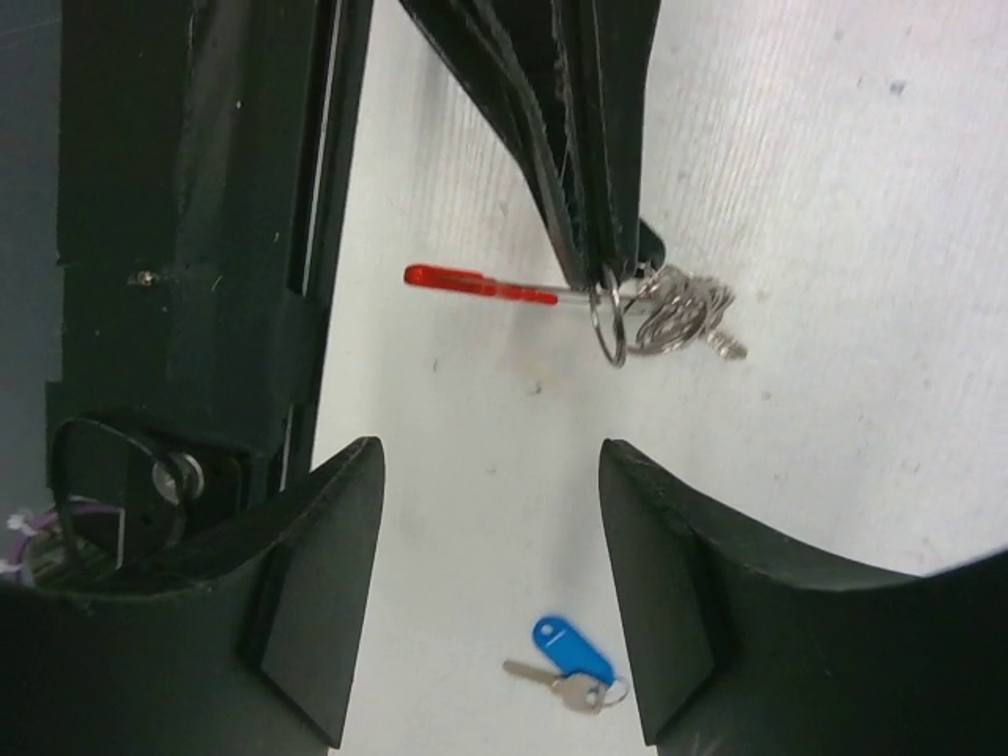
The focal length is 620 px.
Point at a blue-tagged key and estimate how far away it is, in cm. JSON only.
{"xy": [558, 638], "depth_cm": 31.3}
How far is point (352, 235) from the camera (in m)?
0.298
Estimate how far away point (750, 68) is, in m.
0.250
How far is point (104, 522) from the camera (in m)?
0.352
